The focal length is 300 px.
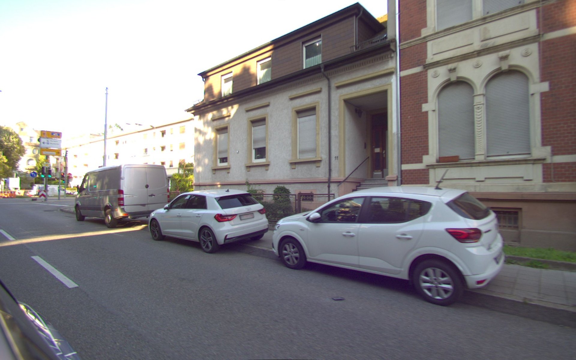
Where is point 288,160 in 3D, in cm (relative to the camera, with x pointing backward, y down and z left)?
(-1257, -76, -19)

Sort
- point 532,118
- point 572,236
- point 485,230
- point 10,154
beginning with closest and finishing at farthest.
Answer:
point 485,230
point 572,236
point 532,118
point 10,154

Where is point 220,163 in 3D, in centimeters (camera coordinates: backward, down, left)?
(-1601, -79, 338)

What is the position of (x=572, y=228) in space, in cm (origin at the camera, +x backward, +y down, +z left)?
(-676, 109, -653)

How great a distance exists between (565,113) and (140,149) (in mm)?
61847

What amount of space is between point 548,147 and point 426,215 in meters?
5.38

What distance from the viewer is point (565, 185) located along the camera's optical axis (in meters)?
6.88

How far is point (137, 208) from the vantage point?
11.1 meters

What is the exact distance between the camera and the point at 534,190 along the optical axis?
719 cm

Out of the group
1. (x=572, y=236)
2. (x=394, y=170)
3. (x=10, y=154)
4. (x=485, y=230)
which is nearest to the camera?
(x=485, y=230)

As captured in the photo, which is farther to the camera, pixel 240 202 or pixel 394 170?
pixel 394 170

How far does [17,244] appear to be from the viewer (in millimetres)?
7595

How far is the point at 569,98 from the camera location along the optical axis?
272 inches

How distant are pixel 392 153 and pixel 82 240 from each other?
10.8 m

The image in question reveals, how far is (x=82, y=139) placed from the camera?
74.3 meters

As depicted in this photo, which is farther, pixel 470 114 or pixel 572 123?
pixel 470 114

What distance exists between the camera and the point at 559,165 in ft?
23.0

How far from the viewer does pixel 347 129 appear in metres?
11.2

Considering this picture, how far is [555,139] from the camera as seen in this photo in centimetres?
707

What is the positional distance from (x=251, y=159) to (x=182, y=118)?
127 ft

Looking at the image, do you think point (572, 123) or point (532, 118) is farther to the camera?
point (532, 118)

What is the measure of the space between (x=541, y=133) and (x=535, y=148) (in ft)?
1.25

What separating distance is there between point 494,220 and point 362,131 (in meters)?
8.38
